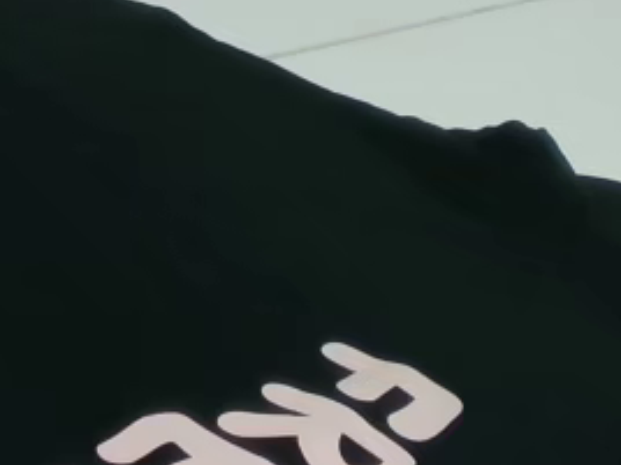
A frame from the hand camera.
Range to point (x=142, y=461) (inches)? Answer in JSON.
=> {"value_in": 13.4}
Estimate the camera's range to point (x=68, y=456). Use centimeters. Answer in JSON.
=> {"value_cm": 33.7}
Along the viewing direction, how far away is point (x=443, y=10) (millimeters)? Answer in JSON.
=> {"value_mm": 757}
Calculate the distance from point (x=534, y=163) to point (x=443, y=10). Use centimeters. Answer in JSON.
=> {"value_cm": 24.8}
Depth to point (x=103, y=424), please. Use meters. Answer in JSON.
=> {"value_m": 0.351}
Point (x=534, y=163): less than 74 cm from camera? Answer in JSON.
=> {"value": true}
